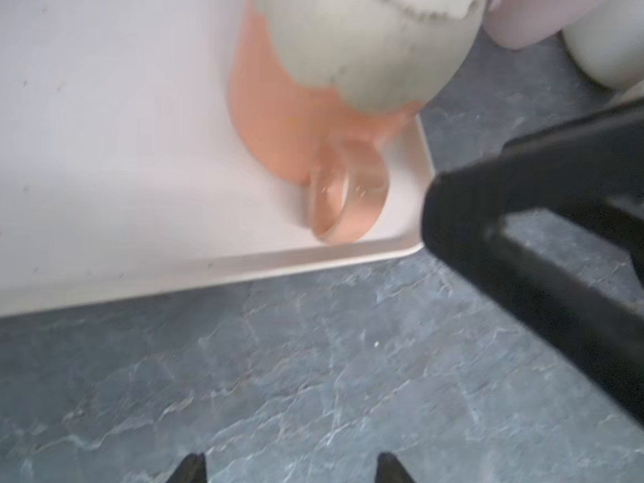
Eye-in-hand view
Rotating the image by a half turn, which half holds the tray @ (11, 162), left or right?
right
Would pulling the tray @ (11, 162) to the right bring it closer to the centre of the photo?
yes
